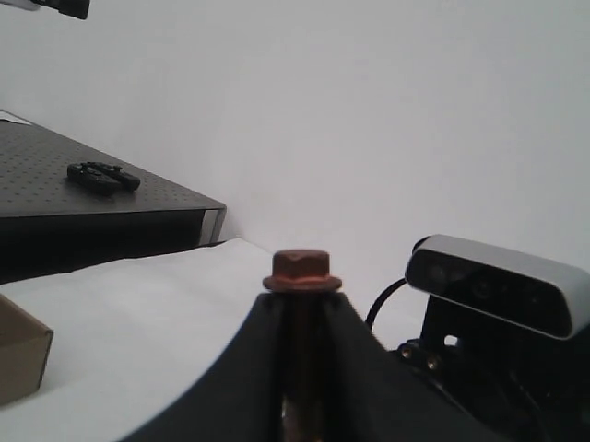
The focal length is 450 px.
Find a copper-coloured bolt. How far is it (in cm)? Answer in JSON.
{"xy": [300, 271], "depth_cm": 11.3}
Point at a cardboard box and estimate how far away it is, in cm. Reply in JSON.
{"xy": [25, 338], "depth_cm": 34.0}
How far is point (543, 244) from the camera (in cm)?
66.2
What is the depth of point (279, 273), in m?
0.115
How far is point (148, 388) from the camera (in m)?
0.383
